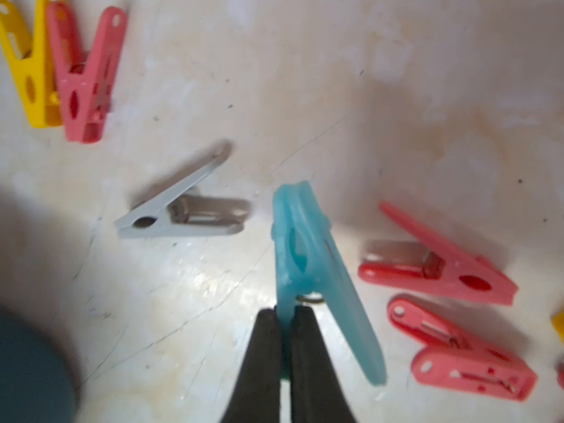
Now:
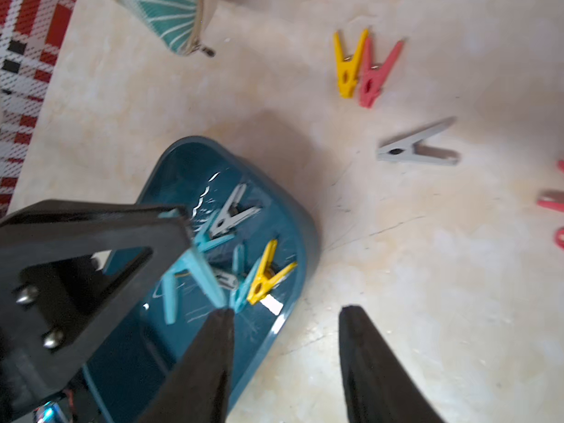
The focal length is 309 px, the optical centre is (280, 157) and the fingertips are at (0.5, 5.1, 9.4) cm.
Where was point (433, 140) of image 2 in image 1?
[207, 185]
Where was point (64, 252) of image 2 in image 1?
out of view
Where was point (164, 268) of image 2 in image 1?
out of view
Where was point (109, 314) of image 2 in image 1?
out of view
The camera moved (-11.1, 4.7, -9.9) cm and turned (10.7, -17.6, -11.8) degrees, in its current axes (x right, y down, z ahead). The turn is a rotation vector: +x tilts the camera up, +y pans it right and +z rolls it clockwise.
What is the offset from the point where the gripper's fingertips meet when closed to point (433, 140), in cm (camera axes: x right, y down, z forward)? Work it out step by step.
Match in image 1: (207, 185)
Lens distortion: small
With the camera's turn undone = (207, 185) rotated by (-10.7, 17.6, 11.8) degrees = (292, 237)
Shift in x = 292 - 433 = -141 px
Pixels from centre = 292 - 280 = 12 px
Depth = (focal length · move right - pixels from centre · move ahead) / shift = (309 · (-11.1) - 12 · (-9.9)) / (-141) = (-3429.9 - (-118.8)) / (-141) = -3311.1 / (-141) = 23.5 cm
Right of the camera = (x - centre x) · depth / focal length = (433 - 280) · 23.5 / 309 = 11.6 cm
Down from the camera = (y - centre y) · depth / focal length = (140 - 157) · 23.5 / 309 = -1.3 cm
From the fingertips = (right, down, depth) - fingertips = (11.6, -1.3, 23.5) - (0.5, 5.1, 9.4) = (11.1, -6.4, 14.1) cm
Is that point where the fingertips would close? no
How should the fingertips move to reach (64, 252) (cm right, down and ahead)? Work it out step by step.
Match in image 1: out of view, so can't triangulate
Estimated depth ≈ 12.5 cm
Right of the camera ≈ -8.8 cm
Down from the camera ≈ 3.6 cm
From the fingertips = (right, down, depth) - fingertips = (-8.8, 3.6, 12.5) - (0.5, 5.1, 9.4) = (-9.3, -1.5, 3.1) cm
Is that point where the fingertips would close? no
